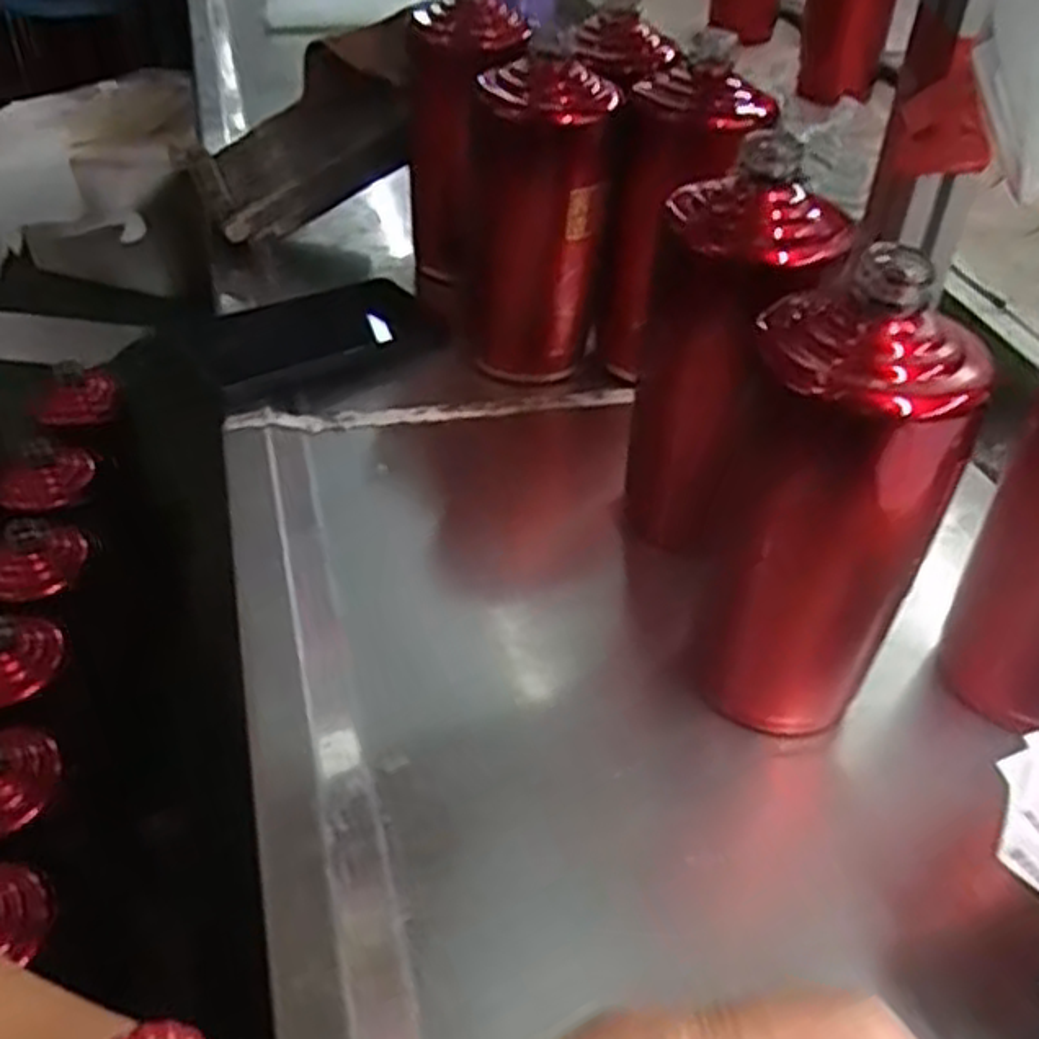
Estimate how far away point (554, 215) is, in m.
0.57
